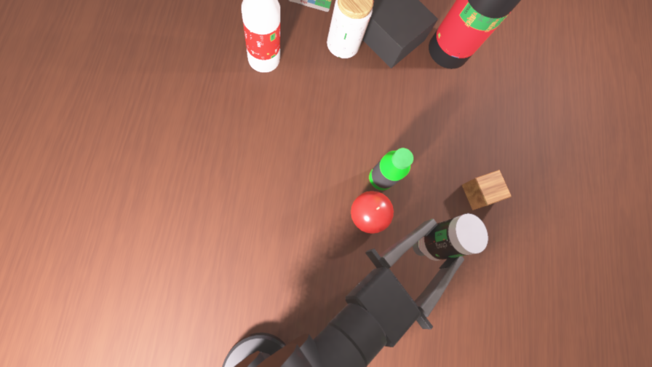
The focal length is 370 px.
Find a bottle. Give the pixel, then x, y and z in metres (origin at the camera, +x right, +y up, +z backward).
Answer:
(391, 169), at (0.103, 0.023, -0.581)

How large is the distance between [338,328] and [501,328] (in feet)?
1.230

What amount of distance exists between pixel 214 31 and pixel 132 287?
0.484 metres

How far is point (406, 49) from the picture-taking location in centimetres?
70.0

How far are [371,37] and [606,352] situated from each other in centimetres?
72.1

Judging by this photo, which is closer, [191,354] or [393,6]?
[191,354]

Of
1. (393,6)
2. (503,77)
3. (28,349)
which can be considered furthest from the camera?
(503,77)

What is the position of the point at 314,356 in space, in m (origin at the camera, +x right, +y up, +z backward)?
(-0.012, -0.186, -0.394)

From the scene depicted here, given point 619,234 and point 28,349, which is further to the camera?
point 619,234

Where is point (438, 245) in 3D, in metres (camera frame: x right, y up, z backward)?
(0.157, -0.086, -0.512)

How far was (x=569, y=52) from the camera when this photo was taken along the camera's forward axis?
2.648 feet

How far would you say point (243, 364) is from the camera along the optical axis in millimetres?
404

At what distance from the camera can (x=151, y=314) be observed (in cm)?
57.5

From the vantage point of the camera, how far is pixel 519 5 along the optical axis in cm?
82.1

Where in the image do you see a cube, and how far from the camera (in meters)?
[486, 190], 0.644 meters

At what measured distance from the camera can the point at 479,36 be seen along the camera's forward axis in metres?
0.652

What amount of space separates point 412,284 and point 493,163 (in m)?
0.289

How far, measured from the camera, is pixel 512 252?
0.678m

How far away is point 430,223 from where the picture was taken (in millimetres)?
525

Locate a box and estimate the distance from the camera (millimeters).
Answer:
(397,28), 681 millimeters
